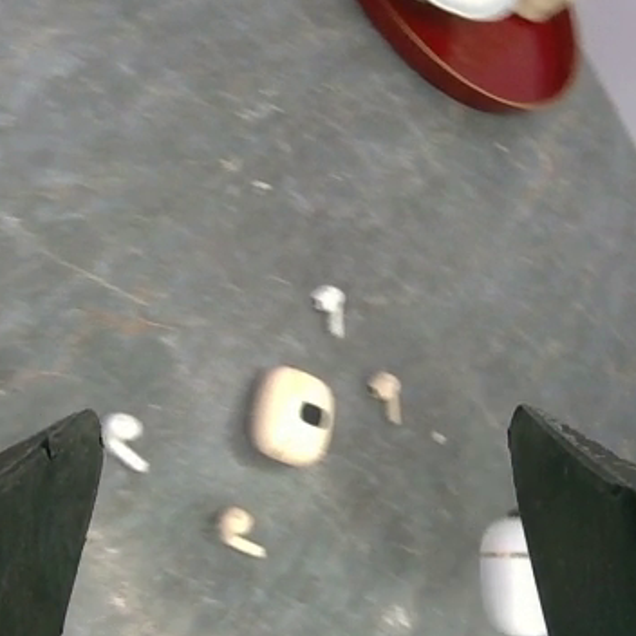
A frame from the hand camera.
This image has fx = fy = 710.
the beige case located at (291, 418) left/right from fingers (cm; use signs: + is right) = -1
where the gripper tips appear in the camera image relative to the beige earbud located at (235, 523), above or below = above
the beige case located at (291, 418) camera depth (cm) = 39
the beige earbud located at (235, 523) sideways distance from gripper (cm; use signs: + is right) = -4
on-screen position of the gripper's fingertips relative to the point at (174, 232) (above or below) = below
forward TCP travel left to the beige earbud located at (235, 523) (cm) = 8
